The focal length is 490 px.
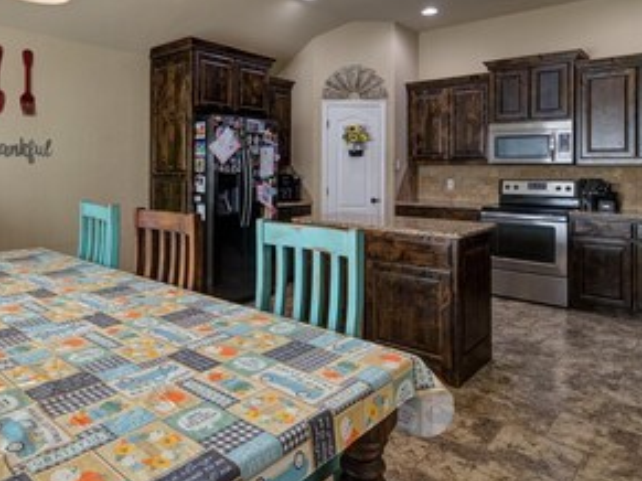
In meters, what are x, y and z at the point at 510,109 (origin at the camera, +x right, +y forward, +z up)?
(1.80, 5.11, 1.35)

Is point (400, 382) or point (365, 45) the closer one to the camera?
point (400, 382)

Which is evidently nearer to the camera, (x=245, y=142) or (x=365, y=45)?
(x=245, y=142)

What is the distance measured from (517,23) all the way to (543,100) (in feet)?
3.33

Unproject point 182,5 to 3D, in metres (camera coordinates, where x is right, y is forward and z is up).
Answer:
(-1.22, 3.87, 2.04)

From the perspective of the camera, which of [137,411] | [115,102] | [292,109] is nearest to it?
[137,411]

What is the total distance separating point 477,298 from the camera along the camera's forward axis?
10.7ft

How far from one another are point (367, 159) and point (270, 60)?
157cm

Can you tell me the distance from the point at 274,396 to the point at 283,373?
104 mm

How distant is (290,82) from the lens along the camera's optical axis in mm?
5543

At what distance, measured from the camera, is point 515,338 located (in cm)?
402

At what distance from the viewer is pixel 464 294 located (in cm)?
309

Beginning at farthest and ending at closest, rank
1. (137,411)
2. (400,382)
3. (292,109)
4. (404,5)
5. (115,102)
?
1. (292,109)
2. (404,5)
3. (115,102)
4. (400,382)
5. (137,411)

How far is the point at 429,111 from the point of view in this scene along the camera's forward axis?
5.57 metres

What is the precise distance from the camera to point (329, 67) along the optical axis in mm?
5588

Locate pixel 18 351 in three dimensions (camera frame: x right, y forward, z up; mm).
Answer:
(-778, 1197, -278)

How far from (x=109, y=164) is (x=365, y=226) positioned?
240 cm

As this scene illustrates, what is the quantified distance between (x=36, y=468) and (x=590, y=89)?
5203 millimetres

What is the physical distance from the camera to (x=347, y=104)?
559cm

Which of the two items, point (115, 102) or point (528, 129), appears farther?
point (528, 129)

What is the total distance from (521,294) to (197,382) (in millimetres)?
4405

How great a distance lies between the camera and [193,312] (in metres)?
1.56

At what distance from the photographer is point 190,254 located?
210cm
